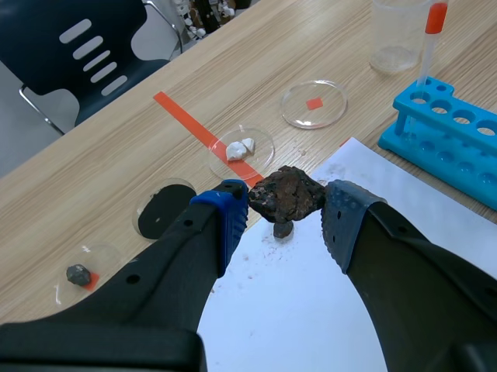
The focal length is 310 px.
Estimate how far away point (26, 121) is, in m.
1.141
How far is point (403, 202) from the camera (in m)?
0.325
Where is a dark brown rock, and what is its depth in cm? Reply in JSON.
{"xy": [282, 230], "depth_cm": 32.3}
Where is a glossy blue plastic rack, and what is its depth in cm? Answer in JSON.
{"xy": [464, 155], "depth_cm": 32.3}
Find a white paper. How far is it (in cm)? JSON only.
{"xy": [283, 310], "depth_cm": 29.5}
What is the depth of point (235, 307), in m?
0.306
